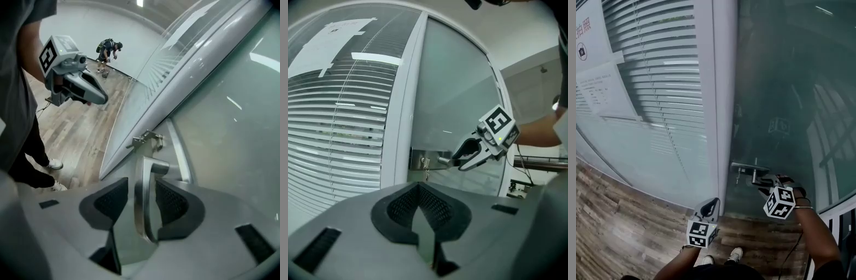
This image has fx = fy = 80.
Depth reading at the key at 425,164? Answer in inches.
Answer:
about 9.7 inches
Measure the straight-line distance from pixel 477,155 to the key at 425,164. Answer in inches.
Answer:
about 5.8 inches
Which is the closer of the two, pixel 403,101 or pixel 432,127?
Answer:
pixel 403,101
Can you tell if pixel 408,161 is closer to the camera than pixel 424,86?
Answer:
yep
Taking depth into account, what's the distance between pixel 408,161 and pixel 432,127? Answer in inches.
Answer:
about 5.7 inches
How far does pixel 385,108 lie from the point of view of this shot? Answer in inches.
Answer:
about 7.8 inches
